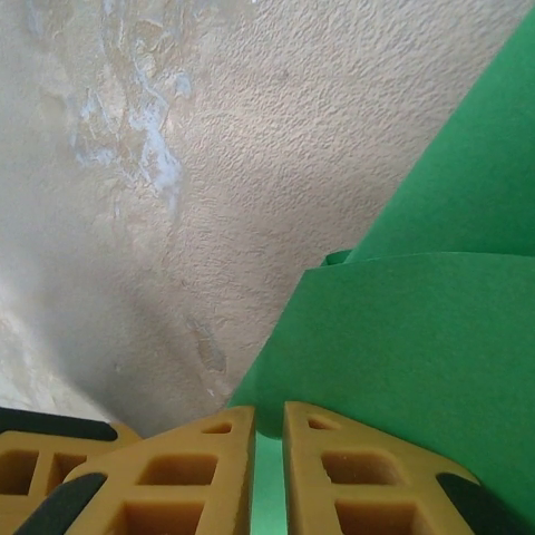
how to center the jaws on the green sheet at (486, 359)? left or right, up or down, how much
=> 2.9 centimeters to the right and 3.5 centimeters up.
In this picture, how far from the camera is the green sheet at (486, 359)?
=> Maybe 5.9 centimeters.
